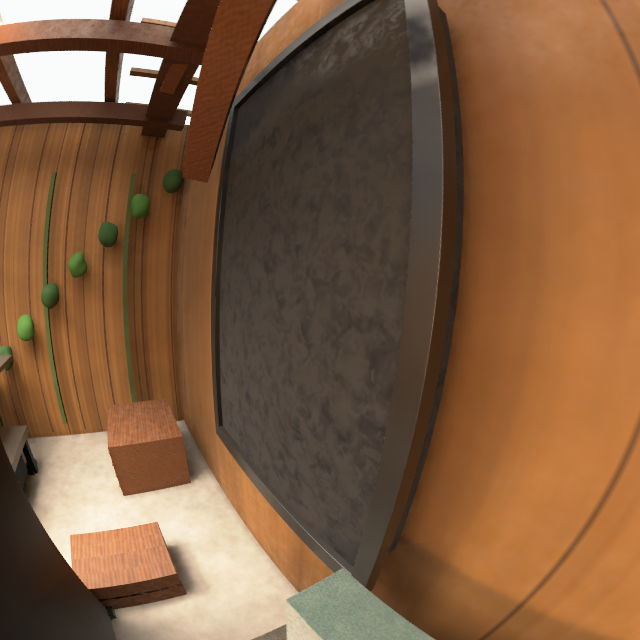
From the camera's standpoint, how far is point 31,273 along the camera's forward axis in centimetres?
161.2

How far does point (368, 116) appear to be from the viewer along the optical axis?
0.426 m

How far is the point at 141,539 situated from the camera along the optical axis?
1026 mm

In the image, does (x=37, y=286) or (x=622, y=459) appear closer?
(x=622, y=459)

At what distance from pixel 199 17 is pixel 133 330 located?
8.043 feet

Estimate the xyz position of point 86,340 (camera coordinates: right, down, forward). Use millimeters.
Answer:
(-2083, 183, 2038)

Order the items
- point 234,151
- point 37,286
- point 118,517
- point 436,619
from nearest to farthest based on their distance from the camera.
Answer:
point 436,619, point 234,151, point 118,517, point 37,286

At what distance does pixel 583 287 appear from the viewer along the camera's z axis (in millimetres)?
308

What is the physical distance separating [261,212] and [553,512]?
944 mm

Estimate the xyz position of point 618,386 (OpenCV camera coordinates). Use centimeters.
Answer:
(43.4, 9.7, 26.0)

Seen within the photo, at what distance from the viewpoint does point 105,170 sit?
1855 millimetres

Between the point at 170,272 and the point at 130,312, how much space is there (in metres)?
0.528

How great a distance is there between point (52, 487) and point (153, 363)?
5.001ft

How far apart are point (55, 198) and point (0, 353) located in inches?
54.93

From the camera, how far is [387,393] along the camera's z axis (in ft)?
1.444

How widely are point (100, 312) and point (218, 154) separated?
172.0 cm

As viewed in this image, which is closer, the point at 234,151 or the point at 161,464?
the point at 234,151

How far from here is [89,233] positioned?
1.904 metres

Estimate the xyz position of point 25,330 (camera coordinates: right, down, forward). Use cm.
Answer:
(-239.4, 8.5, 152.6)

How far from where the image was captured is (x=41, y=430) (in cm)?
176.9

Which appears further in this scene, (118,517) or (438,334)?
(118,517)

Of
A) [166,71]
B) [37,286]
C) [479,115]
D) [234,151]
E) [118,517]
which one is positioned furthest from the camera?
[37,286]

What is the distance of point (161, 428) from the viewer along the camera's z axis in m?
1.812
